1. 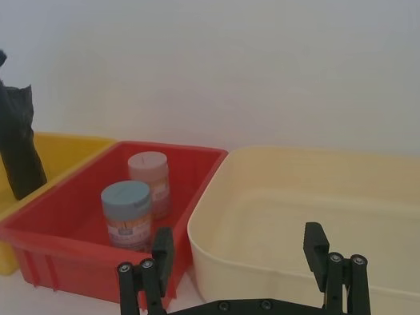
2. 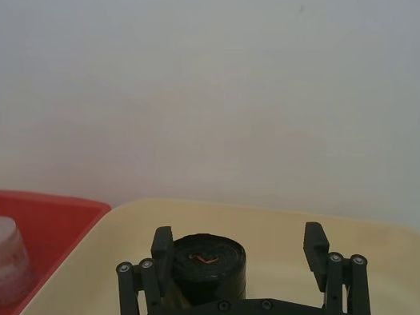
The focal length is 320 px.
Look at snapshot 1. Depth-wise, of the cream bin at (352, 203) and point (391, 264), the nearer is point (391, 264).
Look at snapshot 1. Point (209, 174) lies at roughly 383 millimeters from the camera.
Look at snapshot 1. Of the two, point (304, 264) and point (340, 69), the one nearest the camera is point (304, 264).
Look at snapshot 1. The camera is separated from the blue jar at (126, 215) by 304 millimeters.
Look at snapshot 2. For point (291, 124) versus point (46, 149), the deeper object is point (46, 149).
